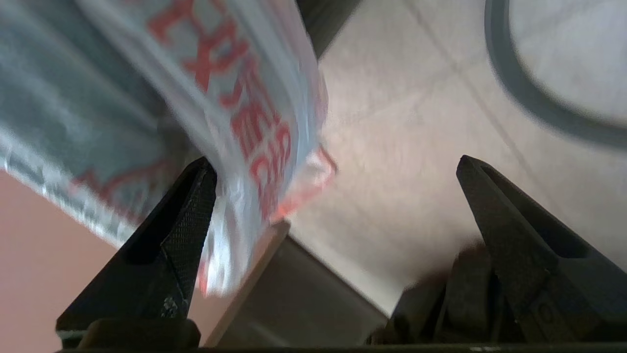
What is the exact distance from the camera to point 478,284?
1.346 ft

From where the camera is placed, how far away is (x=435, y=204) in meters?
0.472

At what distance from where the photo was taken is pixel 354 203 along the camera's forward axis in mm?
597

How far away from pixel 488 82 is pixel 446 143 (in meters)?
0.094

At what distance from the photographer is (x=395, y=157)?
439 mm

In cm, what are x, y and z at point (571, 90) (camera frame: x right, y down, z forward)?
(21.6, -7.2, 26.1)

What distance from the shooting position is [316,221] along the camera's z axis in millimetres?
760

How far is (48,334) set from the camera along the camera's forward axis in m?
0.561

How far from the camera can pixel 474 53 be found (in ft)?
0.920

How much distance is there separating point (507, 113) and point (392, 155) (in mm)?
159

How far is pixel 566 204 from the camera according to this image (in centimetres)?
34.8

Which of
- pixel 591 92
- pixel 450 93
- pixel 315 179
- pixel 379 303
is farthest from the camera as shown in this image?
pixel 379 303

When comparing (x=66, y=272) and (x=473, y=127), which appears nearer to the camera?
(x=473, y=127)

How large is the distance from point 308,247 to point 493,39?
2.570 ft

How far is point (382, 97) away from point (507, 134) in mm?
138

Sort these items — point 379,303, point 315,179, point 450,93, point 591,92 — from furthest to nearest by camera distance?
point 379,303 > point 315,179 > point 450,93 > point 591,92

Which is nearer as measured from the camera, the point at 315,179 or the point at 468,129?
the point at 468,129

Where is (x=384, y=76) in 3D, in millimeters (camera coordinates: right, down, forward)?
(78, -112, 349)

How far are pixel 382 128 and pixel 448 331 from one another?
0.287m

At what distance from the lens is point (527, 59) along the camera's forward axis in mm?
259

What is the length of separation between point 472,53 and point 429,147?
0.134m

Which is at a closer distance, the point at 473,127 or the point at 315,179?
the point at 473,127

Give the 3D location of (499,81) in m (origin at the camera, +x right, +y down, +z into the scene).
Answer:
(0.165, -0.085, 0.276)
